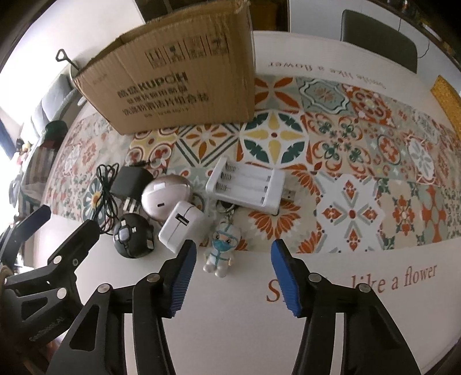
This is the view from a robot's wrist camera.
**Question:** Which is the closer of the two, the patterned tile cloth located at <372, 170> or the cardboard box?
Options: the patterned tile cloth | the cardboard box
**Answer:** the cardboard box

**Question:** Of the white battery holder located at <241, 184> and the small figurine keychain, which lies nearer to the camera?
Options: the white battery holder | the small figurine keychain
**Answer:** the small figurine keychain

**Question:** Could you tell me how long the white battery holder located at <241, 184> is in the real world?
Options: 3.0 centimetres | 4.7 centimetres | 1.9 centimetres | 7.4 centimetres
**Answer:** 7.4 centimetres

